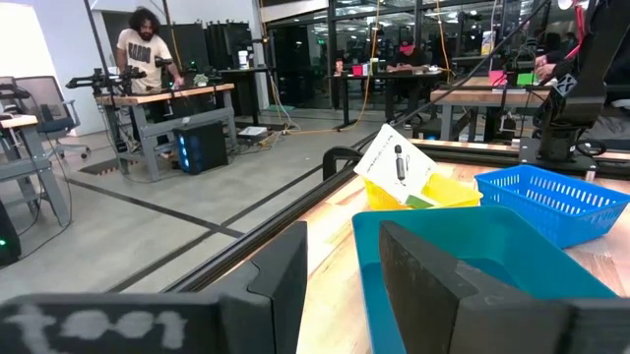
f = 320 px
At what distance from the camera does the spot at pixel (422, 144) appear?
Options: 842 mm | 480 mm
842 mm
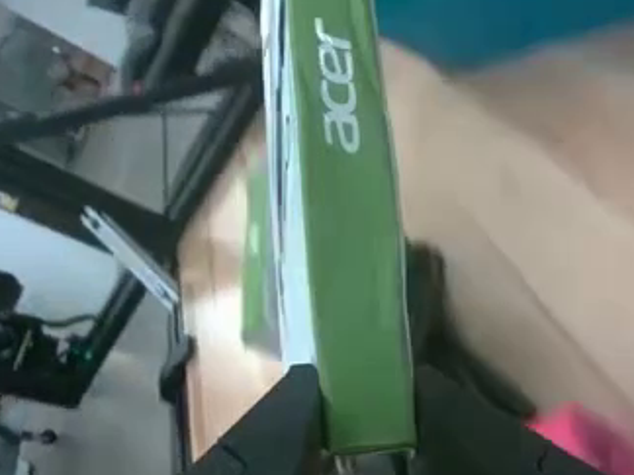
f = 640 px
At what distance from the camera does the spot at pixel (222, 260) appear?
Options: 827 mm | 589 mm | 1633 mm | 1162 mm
589 mm
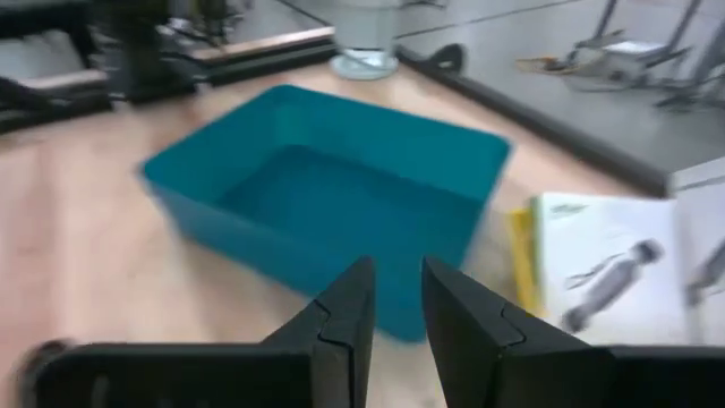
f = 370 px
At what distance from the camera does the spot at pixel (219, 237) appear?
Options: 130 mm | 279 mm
279 mm
